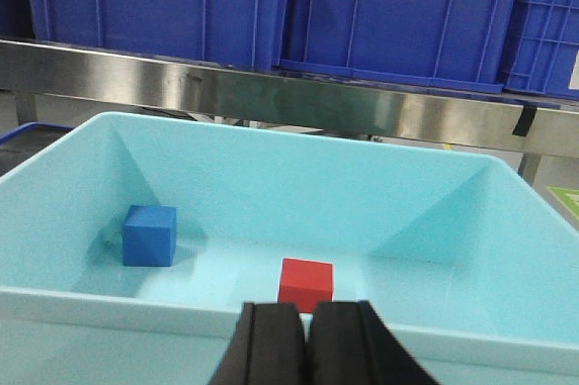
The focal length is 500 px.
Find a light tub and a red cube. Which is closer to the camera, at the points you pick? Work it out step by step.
Light tub: at (81, 302), depth ≈ 18.0 cm
Red cube: at (307, 281), depth ≈ 31.6 cm
Depths: 18.0 < 31.6
Closer: light tub
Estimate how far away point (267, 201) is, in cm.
41.1
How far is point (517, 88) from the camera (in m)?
0.808
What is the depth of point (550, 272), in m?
0.300
